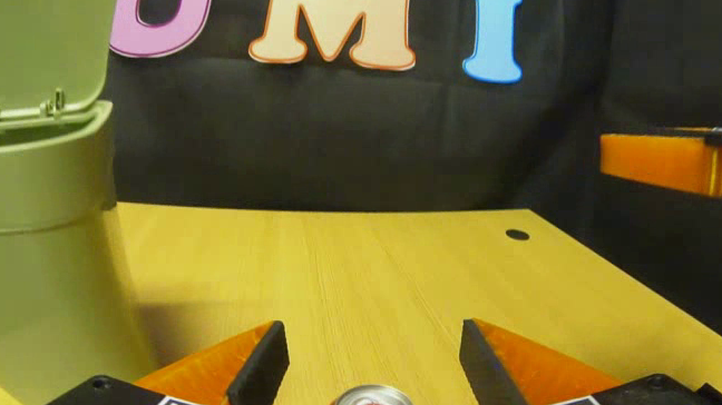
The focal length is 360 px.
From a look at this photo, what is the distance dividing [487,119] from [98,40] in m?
0.727

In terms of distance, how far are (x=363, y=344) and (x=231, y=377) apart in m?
0.290

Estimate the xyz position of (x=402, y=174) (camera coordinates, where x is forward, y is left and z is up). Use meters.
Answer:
(0.755, -0.090, 0.069)

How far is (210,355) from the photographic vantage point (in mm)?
111

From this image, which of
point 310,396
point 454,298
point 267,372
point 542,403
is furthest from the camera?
point 454,298

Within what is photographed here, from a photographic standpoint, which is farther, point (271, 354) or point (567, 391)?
point (271, 354)

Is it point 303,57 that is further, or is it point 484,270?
point 303,57

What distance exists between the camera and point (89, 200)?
160mm

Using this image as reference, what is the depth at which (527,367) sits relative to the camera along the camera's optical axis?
0.329 feet

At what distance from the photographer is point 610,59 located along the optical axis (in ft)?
2.234

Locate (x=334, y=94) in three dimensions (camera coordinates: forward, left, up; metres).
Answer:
(0.656, 0.053, 0.239)

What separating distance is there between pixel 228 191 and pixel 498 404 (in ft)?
2.288

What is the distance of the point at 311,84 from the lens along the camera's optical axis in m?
0.638

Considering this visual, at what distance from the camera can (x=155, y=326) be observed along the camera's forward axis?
0.327 m

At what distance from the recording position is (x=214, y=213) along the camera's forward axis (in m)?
0.641

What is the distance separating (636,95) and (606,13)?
276mm

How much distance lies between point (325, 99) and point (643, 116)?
73.3 cm

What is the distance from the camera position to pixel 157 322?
0.336 metres

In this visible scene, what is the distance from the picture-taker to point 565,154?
77.1 centimetres

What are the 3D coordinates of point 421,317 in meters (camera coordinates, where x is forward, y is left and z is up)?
(0.416, -0.074, -0.165)

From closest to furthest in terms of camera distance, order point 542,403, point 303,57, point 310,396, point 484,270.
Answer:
1. point 542,403
2. point 310,396
3. point 484,270
4. point 303,57

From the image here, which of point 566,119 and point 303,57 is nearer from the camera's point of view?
point 303,57

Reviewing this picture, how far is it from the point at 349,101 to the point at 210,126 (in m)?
0.284
